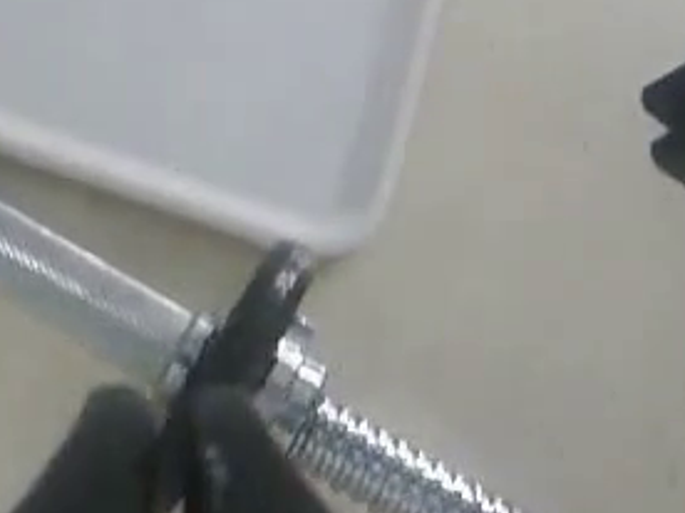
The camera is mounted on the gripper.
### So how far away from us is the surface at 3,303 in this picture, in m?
About 0.412 m from the camera.

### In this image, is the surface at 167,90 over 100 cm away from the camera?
No

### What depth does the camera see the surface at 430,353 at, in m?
The depth is 0.439 m.

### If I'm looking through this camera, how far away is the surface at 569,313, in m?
The surface at 569,313 sits about 0.458 m away.

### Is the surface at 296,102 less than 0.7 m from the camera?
Yes

